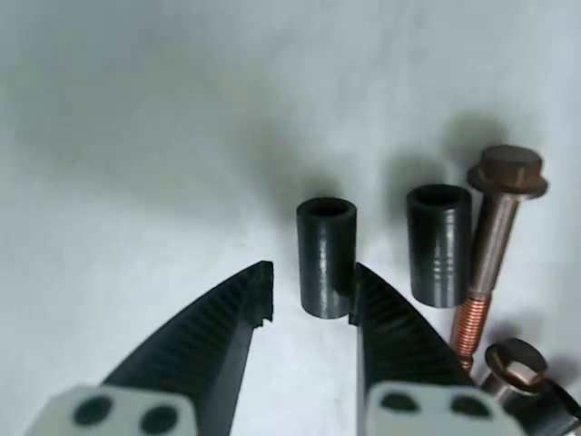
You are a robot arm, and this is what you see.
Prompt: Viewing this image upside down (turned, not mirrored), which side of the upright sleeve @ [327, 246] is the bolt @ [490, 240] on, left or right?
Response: left

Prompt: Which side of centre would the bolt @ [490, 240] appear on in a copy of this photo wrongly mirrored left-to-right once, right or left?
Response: left

